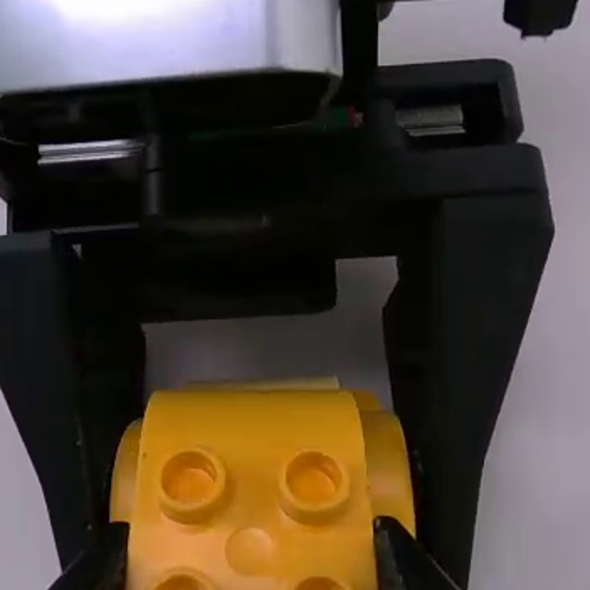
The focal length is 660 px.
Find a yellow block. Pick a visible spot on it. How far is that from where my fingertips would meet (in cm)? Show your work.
Where the fingertips would meet: pixel (249, 557), depth ≈ 9.5 cm
Yellow block: pixel (244, 484), depth ≈ 8.9 cm
Forward = object depth - fingertip depth = 8.9 - 9.5 = -0.6 cm
Right of the fingertips ≈ -0.1 cm
Down from the fingertips ≈ -1.2 cm
Total distance = sqrt(forward^2 + right^2 + down^2) = sqrt((-0.6)^2 + (-0.1)^2 + (-1.2)^2) = 1.3 cm
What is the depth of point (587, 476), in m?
0.143
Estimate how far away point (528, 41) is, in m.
0.241
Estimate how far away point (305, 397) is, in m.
0.100
